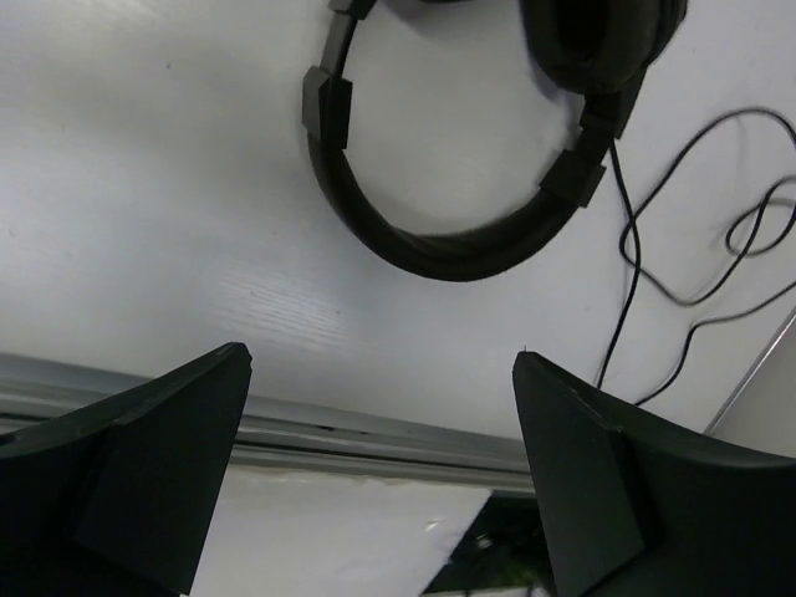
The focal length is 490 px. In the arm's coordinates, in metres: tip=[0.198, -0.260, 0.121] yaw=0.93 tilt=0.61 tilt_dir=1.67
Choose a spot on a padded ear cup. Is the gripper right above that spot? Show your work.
Padded ear cup: at (590, 44)
Where the gripper would land: (281, 240)
Error right in the image ≈ 0.138 m
Error up in the image ≈ 0.086 m
Image right, in the arm's axes = (cos(yaw), sin(yaw)) = (cos(0.93), sin(0.93)) = (0.598, 0.802)
Image up, in the arm's axes = (-sin(yaw), cos(yaw)) = (-0.802, 0.598)
Move = error right * image right + error up * image up = 0.138 * (0.598, 0.802) + 0.086 * (-0.802, 0.598) = (0.014, 0.162) m
Target = tip + move = (0.198, -0.260) + (0.014, 0.162) = (0.212, -0.098) m
Length of the move = sqrt(0.014^2 + 0.162^2) = 0.163 m
Lined up (within 0.02 m)? 0.163 >= 0.02, so no
